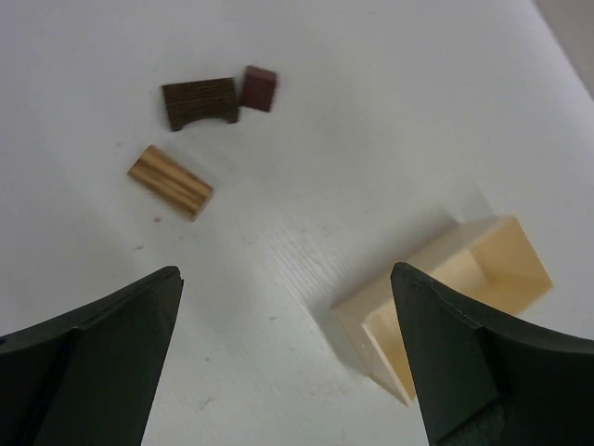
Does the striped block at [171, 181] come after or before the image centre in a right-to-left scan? after
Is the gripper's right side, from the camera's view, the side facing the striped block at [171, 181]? no
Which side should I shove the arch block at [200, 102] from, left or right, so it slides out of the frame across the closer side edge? right
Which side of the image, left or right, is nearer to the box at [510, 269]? right
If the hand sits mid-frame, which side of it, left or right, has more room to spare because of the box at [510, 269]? left
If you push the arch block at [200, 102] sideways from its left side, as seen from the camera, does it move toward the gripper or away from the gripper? toward the gripper
